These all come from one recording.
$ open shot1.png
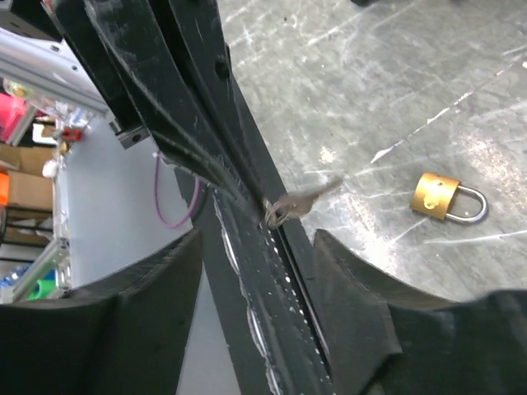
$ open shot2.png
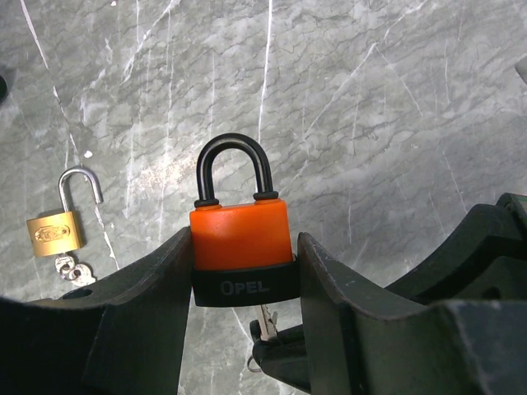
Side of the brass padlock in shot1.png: right.
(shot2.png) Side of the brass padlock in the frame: left.
